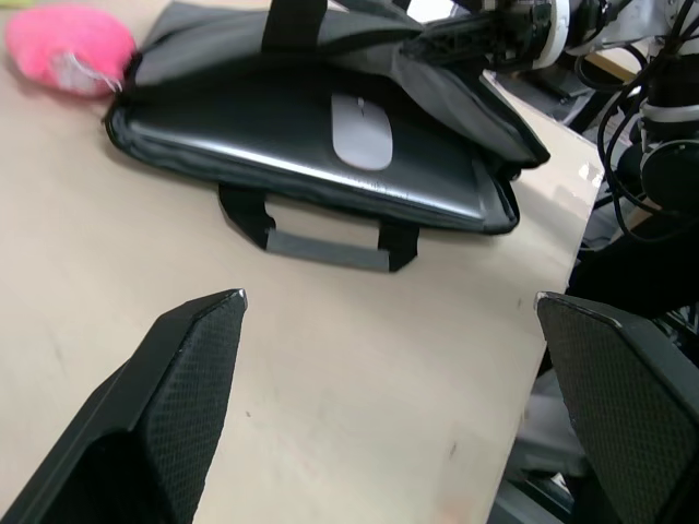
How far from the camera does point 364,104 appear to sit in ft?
1.271

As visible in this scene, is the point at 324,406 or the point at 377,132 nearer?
the point at 324,406

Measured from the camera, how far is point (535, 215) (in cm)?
45.7

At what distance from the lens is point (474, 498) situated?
9.10 inches

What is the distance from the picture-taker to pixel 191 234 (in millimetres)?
304

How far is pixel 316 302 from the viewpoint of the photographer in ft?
0.969

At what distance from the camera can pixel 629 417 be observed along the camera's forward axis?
69 millimetres

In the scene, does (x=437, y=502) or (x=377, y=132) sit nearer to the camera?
(x=437, y=502)

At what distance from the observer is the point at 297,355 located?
10.34 inches

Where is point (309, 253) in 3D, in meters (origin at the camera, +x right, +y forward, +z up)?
(-0.030, 0.323, 0.004)

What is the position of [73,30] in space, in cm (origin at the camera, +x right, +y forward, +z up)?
(-22.7, 34.6, 18.8)

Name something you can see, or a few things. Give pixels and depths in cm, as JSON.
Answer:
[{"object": "mouse", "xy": [362, 131], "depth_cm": 37.3}]

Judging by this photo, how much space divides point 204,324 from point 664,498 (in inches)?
3.09

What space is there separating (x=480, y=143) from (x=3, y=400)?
394 mm

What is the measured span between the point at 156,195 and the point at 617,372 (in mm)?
317

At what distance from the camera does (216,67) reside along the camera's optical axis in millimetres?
298

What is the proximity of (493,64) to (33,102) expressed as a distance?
371mm

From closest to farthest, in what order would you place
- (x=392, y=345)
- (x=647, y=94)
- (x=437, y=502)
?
(x=437, y=502)
(x=392, y=345)
(x=647, y=94)
